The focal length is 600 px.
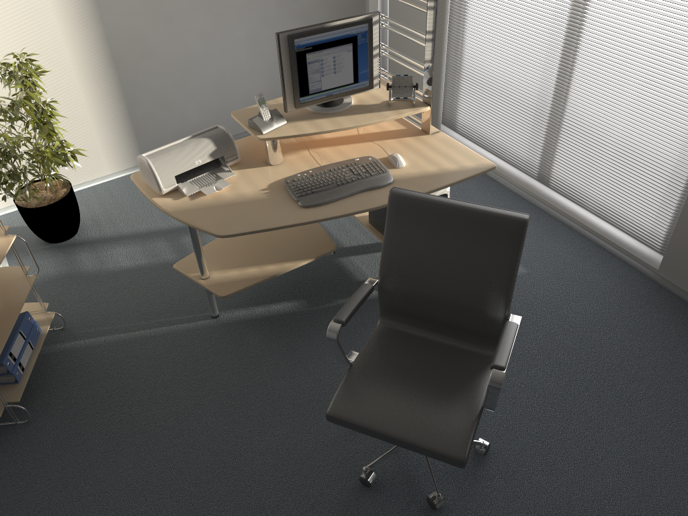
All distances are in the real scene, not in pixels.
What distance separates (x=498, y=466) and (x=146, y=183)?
6.55 feet

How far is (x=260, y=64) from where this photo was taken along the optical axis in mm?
4390

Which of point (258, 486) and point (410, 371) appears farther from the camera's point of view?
point (258, 486)

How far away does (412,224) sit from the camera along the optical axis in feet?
6.90

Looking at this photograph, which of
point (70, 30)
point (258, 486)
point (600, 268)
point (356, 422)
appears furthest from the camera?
point (70, 30)

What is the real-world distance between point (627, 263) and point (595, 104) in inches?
35.0

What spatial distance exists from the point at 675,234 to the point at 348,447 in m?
1.97

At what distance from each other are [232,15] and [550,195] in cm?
244

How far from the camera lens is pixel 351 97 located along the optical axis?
3.02 m

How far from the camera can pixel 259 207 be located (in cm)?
261

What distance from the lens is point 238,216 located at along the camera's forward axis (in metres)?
2.56

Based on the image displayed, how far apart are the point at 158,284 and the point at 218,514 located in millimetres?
1450

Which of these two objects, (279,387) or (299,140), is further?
(299,140)

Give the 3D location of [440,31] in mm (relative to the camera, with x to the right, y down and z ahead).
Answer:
(439, -1033, 2715)

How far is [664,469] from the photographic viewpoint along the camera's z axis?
7.80ft

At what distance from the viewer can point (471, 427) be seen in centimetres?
193

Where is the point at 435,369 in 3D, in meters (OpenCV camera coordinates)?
(0.33, 0.40, 2.15)

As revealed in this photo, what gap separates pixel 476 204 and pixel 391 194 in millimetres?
295

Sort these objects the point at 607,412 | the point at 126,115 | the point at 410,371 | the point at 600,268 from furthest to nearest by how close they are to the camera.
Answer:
the point at 126,115
the point at 600,268
the point at 607,412
the point at 410,371

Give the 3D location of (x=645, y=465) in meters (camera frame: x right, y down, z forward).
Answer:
(1.21, 0.83, 2.39)

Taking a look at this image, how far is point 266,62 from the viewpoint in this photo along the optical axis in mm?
4405

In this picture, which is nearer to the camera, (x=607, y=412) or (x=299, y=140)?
(x=607, y=412)

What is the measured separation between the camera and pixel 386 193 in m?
2.65
